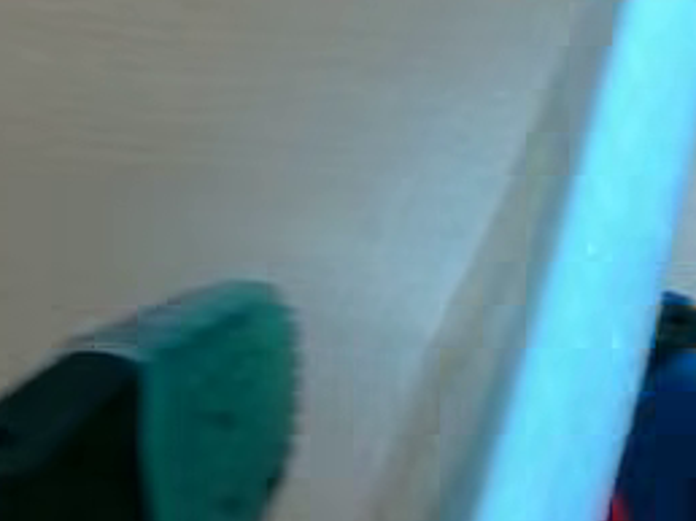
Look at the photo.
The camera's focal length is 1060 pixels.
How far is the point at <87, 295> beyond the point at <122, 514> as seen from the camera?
7.2 cm
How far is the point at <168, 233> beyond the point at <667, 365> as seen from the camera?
7.5 cm
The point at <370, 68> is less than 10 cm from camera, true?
Nope
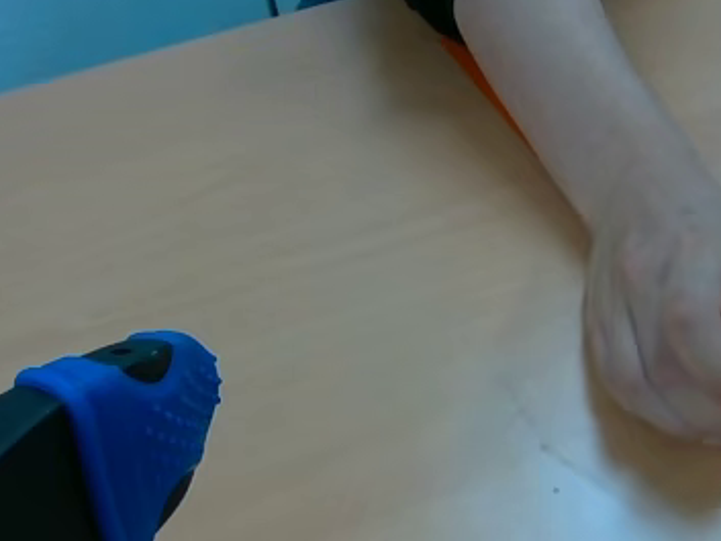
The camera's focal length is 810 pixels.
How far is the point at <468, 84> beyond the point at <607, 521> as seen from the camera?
22.6 cm
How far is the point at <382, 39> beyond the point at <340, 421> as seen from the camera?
22.7 cm
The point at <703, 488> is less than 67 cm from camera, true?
Yep
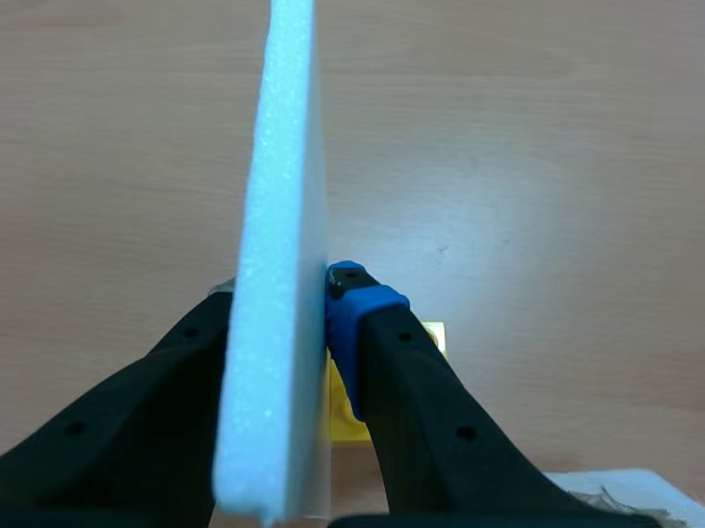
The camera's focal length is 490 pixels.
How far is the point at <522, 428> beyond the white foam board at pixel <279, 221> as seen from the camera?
8.2 cm
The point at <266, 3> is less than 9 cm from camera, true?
Nope
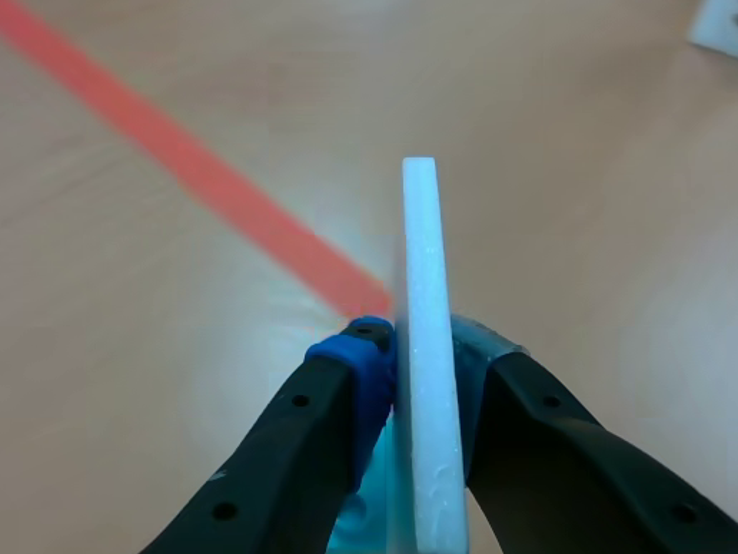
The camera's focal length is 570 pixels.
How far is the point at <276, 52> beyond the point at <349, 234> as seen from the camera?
7.1 cm
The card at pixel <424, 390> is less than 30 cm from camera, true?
Yep
